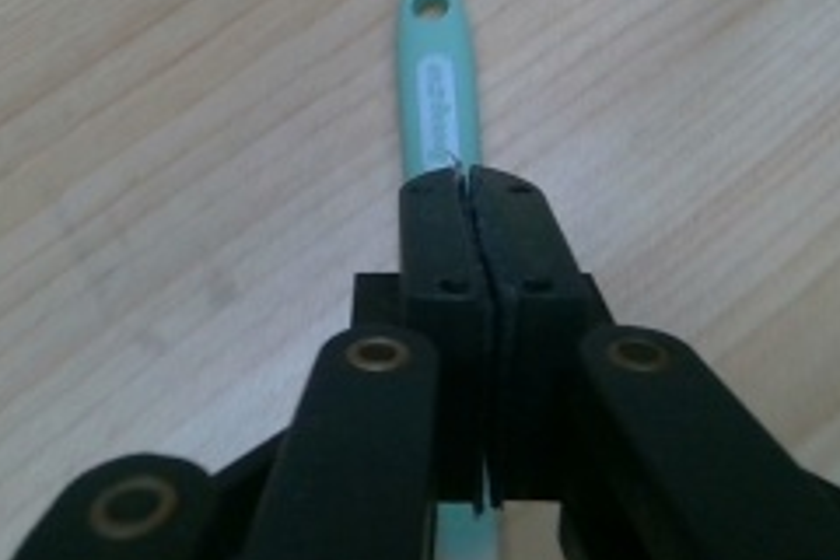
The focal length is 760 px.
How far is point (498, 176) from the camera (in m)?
0.113
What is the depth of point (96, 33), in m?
0.166
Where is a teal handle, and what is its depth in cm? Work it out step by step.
Position in the image: (432, 61)
Edges: (400, 76), (473, 71)
Size in pixels = √((473 - 400)² + (76 - 71)²) = 73 px
Actual size ≈ 1.4 cm
Depth = focal length · actual size / size in pixels = 760 · 1.4 / 73 = 14.6 cm
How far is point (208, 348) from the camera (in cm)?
14.2
